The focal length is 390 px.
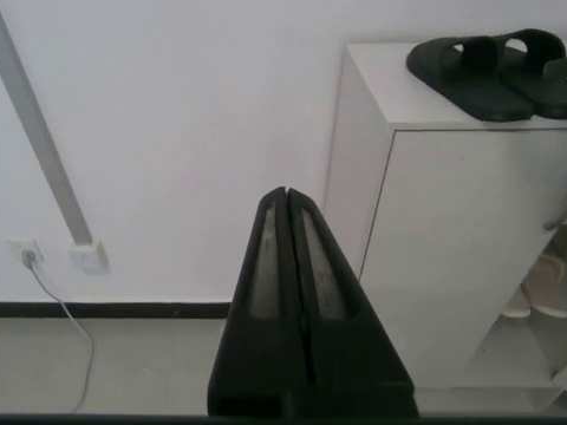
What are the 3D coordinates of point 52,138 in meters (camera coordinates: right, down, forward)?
(-0.397, -0.127, 0.633)

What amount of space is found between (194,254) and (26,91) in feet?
1.40

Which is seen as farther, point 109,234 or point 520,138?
point 109,234

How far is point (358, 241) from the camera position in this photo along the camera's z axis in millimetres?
495

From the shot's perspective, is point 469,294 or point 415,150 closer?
point 415,150

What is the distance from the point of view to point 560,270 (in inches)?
27.95

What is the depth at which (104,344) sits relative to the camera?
88.3 cm

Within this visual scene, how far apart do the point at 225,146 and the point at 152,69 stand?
16.9cm

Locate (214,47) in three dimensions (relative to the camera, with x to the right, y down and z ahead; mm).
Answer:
(-104, -244, 568)

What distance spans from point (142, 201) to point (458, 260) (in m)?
0.55

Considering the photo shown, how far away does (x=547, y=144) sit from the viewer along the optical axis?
1.352 feet

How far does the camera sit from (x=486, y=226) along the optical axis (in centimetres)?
47.8

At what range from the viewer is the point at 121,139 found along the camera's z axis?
64.4cm

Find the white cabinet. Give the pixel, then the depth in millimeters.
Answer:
(375, 142), 427 millimeters

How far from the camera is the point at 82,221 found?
0.74 meters

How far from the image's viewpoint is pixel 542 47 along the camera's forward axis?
449mm

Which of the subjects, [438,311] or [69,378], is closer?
[438,311]

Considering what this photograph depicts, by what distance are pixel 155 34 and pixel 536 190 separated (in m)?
0.53

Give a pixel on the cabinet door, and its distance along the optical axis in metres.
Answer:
[469,236], 0.488 metres
